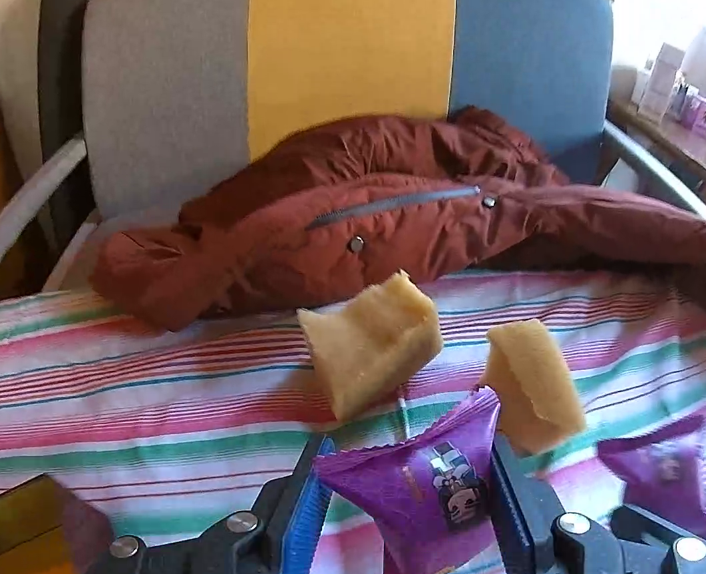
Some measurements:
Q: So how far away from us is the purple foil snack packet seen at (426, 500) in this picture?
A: The depth is 0.095 m.
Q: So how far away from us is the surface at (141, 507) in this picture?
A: The depth is 0.182 m.
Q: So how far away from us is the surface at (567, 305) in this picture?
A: The depth is 0.298 m.
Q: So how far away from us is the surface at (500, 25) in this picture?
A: The depth is 0.629 m.
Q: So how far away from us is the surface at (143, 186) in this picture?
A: The depth is 0.754 m.
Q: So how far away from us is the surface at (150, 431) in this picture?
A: The depth is 0.219 m.
